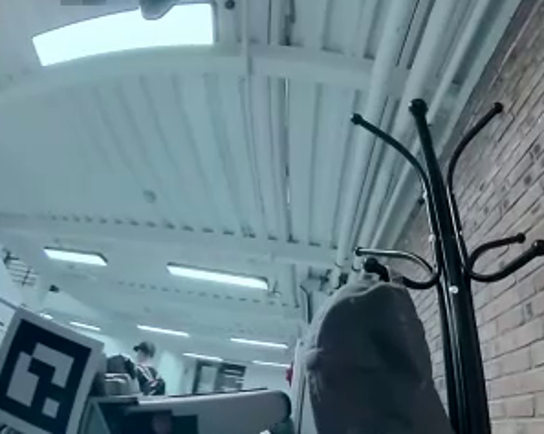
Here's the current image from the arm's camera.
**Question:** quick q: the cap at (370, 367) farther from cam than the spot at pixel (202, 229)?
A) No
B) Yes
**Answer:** A

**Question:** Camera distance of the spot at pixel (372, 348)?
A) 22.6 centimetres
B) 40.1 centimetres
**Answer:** A

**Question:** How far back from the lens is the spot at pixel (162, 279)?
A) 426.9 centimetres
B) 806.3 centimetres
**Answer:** A

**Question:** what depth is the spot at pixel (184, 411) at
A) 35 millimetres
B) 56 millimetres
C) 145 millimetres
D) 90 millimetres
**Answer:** C

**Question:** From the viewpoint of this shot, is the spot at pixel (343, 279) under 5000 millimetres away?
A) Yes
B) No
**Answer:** A

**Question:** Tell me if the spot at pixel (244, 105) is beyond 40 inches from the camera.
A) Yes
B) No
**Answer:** A

